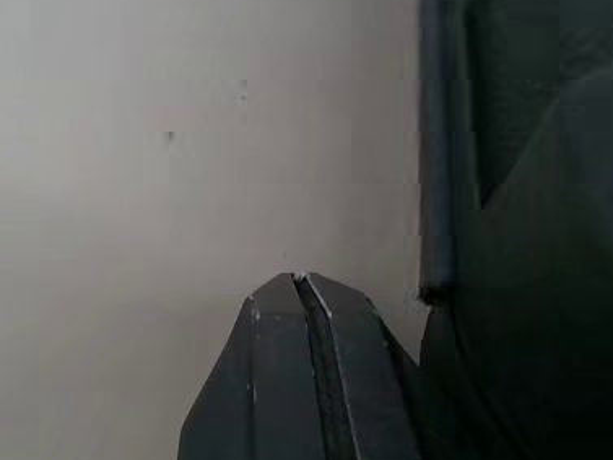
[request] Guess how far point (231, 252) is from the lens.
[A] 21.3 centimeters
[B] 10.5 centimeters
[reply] [B] 10.5 centimeters
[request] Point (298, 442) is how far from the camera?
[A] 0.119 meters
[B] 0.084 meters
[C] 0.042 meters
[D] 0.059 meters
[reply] [D] 0.059 meters
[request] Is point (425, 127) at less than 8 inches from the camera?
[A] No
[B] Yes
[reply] [B] Yes
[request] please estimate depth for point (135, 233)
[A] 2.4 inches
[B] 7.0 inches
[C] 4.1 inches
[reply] [C] 4.1 inches
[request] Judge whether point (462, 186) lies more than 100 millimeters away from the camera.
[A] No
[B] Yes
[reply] [A] No
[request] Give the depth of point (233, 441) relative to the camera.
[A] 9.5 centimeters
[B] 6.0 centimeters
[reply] [B] 6.0 centimeters
